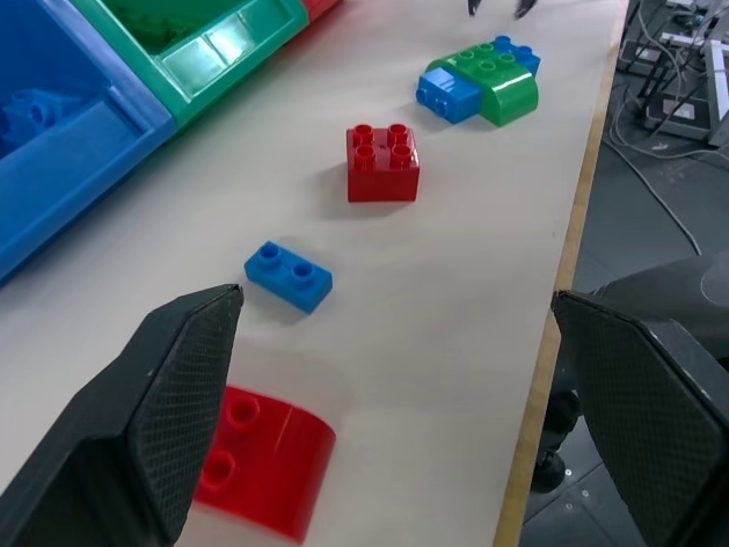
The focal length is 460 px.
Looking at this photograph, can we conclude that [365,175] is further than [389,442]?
Yes

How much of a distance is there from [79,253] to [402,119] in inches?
6.85

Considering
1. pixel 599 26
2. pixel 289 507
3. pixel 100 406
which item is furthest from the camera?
pixel 599 26

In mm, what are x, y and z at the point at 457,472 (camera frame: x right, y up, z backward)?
(28, -59, -135)

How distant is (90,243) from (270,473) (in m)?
0.14

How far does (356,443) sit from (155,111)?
0.16m

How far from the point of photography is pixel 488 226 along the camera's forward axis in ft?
0.67

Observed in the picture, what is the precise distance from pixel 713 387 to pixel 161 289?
0.18 metres

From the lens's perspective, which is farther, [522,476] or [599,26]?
[599,26]

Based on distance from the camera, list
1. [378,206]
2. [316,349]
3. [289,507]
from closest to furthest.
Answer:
[289,507] < [316,349] < [378,206]

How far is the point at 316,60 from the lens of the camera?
0.30 metres

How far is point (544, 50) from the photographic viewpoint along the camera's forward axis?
303mm

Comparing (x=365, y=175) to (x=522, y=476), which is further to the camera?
(x=365, y=175)

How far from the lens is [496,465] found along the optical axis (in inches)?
5.39

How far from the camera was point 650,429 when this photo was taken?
0.07 m

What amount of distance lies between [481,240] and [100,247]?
0.16 meters

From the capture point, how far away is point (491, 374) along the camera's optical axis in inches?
6.11

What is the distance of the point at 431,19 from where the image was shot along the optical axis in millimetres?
330

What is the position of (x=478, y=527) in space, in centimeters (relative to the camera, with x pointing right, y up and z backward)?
(3.2, -7.1, -12.6)

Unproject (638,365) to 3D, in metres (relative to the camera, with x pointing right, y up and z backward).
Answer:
(0.045, -0.015, -0.074)

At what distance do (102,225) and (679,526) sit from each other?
22.2 cm

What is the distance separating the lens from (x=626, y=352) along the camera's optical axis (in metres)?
0.08

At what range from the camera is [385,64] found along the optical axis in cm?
29.3
